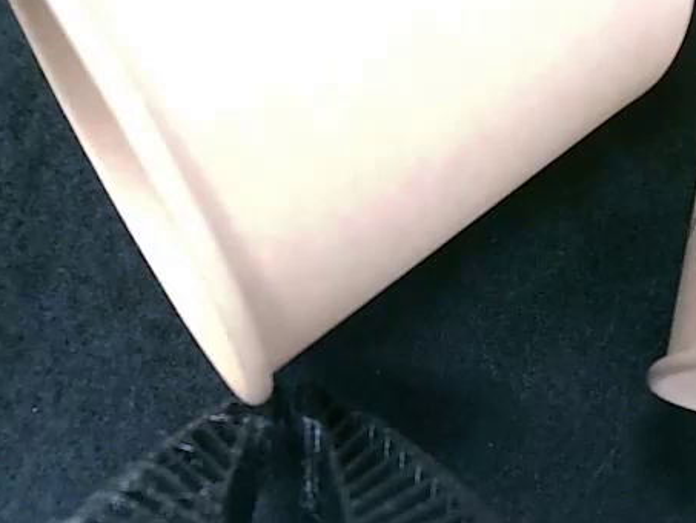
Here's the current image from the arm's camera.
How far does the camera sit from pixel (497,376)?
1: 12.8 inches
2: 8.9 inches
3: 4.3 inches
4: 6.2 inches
4
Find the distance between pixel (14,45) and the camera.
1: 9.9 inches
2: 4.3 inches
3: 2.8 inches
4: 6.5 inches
4
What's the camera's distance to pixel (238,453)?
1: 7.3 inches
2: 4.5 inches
2
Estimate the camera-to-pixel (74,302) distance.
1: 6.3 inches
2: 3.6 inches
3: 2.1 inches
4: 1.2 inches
1
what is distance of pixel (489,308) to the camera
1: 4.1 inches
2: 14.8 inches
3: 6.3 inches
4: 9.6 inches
3
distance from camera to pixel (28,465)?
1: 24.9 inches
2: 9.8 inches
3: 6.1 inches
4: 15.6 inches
3
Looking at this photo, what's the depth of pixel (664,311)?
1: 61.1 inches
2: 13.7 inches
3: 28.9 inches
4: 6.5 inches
4
